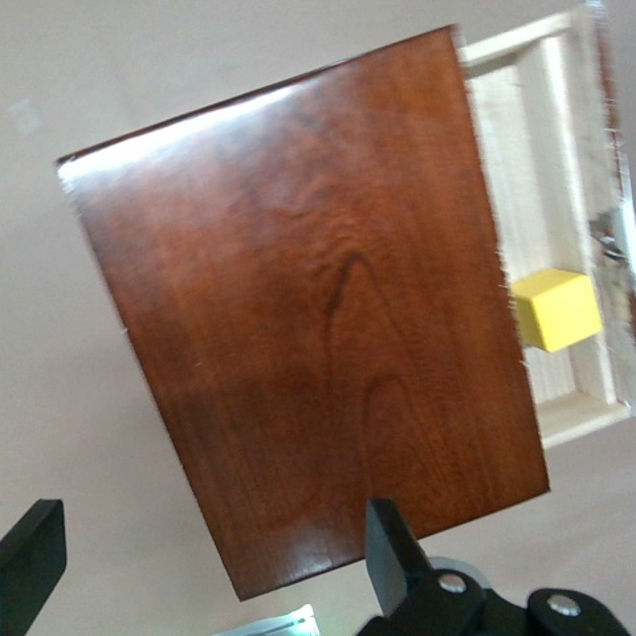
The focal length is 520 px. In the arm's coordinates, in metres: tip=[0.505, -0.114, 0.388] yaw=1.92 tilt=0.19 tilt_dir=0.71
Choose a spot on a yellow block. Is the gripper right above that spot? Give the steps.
Yellow block: at (558, 314)
Where the gripper would land: (214, 346)
Offset right in the image ≈ 0.274 m
Offset up in the image ≈ -0.002 m
Image right, in the arm's axes = (cos(yaw), sin(yaw)) = (cos(1.92), sin(1.92)) = (-0.342, 0.940)
Image up, in the arm's axes = (-sin(yaw), cos(yaw)) = (-0.940, -0.342)
Move = offset right × image right + offset up × image up = 0.274 × (-0.342, 0.940) + (-0.002) × (-0.940, -0.342) = (-0.092, 0.258) m
Goal = tip + move = (0.505, -0.114) + (-0.092, 0.258) = (0.413, 0.144) m
Distance to move = √((-0.092)² + 0.258²) = 0.274 m
Lined up (within 0.02 m)? 0.274 ≥ 0.02, so no
